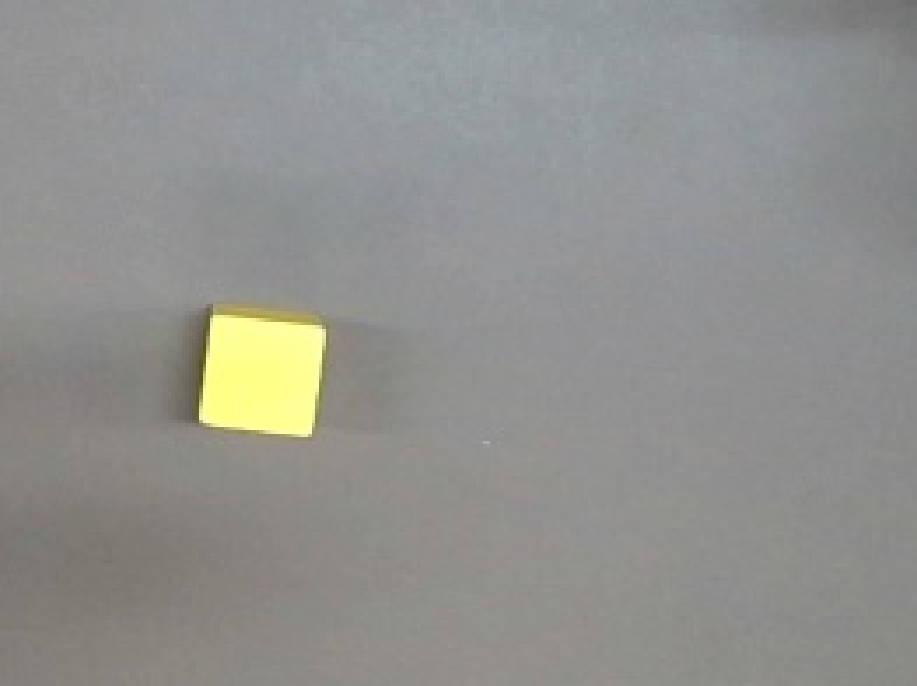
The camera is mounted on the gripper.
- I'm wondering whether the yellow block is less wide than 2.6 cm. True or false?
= false
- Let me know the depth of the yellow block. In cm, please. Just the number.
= 58.8
